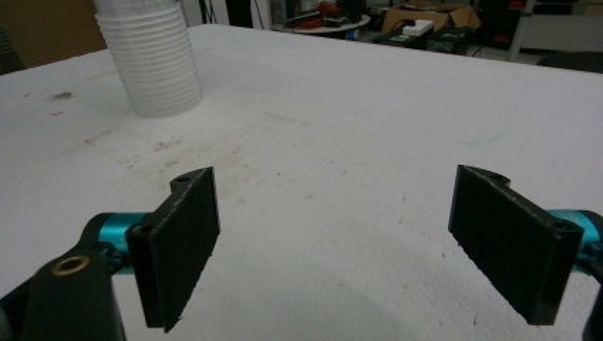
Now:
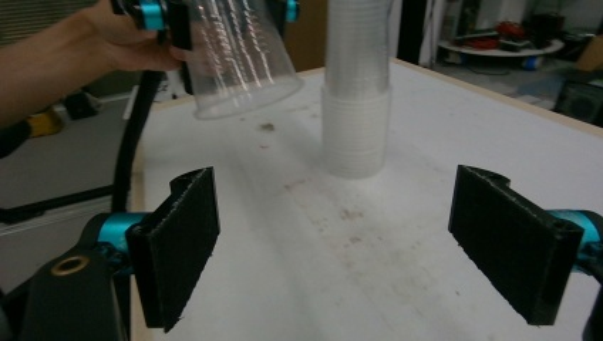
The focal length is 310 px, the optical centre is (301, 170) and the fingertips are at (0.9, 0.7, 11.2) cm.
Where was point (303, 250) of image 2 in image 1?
[108, 189]
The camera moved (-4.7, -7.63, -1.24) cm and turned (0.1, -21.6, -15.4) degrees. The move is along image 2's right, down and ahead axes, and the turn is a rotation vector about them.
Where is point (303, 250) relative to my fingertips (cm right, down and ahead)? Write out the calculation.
Match in image 1: (108, 189)
Lens distortion: small
Corrected for the turn = (108, 189) rotated by (-0.1, 21.6, 15.4) degrees = (245, 156)
Parallax in y = 156 - 250 = -94 px
Pixels from centre = 156 - 170 = -14 px
Depth = (focal length · move down - pixels from centre · move ahead) / parallax = (310 · (-7.63) - (-14) · (-1.24)) / (-94) = (-2365.3 - 17.36) / (-94) = -2382.66 / (-94) = 25.3 cm
Right of the camera = (x - centre x) · depth / focal length = (303 - 301) · 25.3 / 310 = 0.2 cm
Down from the camera = (y - centre y) · depth / focal length = (250 - 170) · 25.3 / 310 = 6.5 cm
Offset = (right, down, depth) - fingertips = (0.2, 6.5, 25.3) - (0.9, 0.7, 11.2) = (-0.7, 5.8, 14.1) cm
Would closing now pinch that exact spot? no
